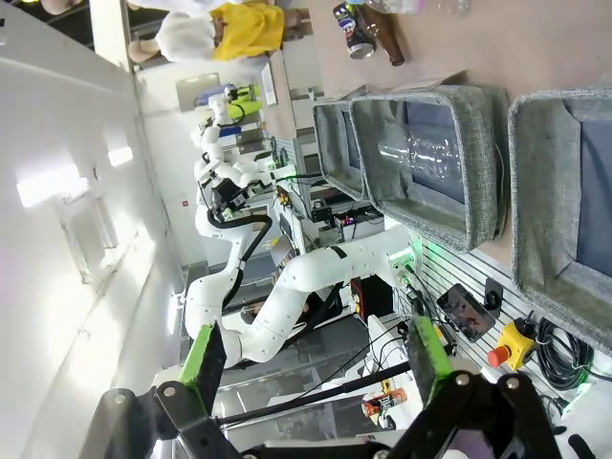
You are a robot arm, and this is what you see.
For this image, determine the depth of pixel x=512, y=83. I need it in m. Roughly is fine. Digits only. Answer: 0.4
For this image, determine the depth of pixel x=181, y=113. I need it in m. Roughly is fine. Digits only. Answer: 5.1
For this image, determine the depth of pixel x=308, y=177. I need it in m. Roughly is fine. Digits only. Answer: 2.3
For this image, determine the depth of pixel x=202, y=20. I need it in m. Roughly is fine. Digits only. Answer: 1.9
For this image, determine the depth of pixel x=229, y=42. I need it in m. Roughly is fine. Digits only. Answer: 2.0
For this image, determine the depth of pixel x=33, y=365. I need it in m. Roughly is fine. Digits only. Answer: 1.5
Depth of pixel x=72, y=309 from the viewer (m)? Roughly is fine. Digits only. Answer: 2.1
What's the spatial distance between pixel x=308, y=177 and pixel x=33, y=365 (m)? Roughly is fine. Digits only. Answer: 2.2
